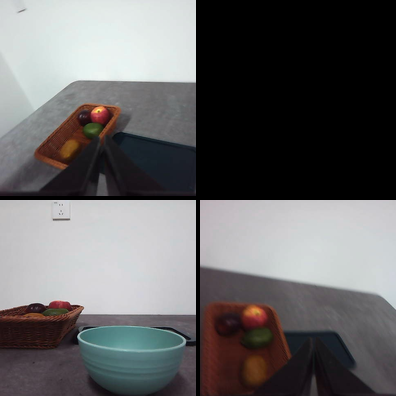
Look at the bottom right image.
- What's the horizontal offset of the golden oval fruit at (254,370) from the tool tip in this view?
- Left by 13.2 centimeters.
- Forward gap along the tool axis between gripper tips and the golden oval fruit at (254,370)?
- 22.4 centimeters.
